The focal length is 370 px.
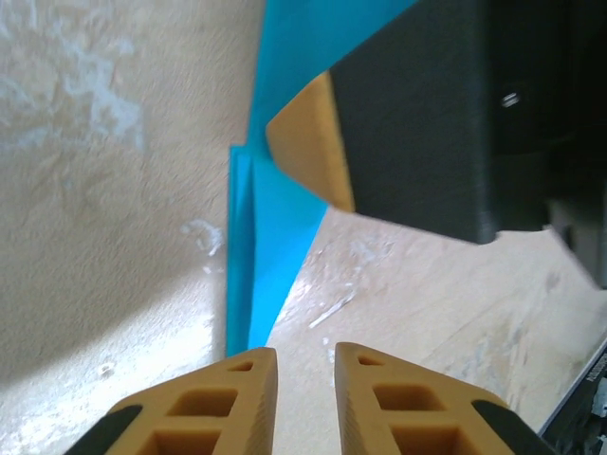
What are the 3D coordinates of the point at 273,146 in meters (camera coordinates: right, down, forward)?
(-0.008, -0.025, 0.118)

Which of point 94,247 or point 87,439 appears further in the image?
point 94,247

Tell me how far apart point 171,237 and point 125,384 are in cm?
4.6

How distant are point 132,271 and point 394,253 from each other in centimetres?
11.3

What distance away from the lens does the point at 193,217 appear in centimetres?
11.6

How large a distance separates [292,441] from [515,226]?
122mm

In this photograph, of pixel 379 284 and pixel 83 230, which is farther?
pixel 379 284

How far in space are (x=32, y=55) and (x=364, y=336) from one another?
0.153 meters

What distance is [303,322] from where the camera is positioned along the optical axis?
14.6 centimetres

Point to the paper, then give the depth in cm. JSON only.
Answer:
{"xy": [275, 199], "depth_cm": 13.1}

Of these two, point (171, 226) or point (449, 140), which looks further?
point (171, 226)

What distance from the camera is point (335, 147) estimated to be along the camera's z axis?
91 millimetres

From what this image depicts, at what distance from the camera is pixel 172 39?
105mm

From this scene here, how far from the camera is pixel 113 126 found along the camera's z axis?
10.0 cm

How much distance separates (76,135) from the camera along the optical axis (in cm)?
9.5

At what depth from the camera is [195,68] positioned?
11.0cm

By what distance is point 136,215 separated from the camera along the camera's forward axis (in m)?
0.106

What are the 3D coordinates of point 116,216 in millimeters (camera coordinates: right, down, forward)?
(-52, -2, 103)
